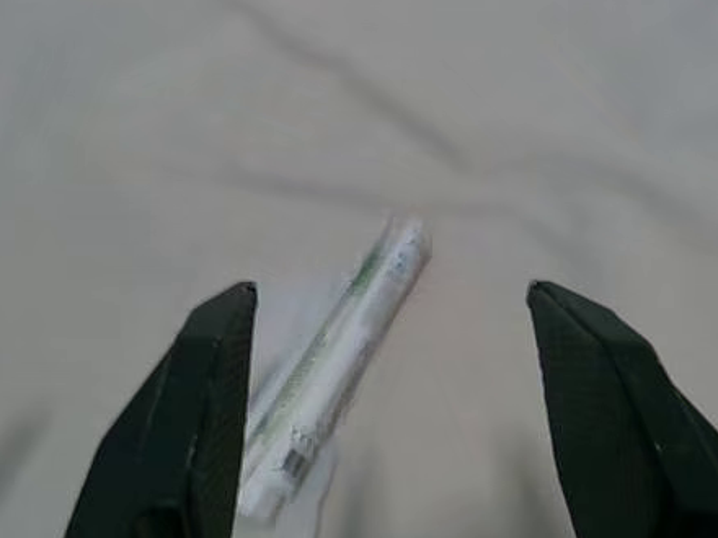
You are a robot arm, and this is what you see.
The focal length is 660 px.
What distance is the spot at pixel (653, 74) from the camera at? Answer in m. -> About 0.326m.
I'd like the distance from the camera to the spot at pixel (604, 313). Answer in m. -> About 0.095m.
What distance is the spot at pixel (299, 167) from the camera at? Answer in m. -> About 0.344m.
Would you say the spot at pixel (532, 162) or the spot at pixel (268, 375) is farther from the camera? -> The spot at pixel (532, 162).
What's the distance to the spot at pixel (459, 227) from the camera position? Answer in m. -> About 0.293m.
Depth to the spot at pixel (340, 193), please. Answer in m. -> About 0.324m.
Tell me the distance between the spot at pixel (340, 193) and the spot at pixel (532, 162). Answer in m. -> About 0.091m.
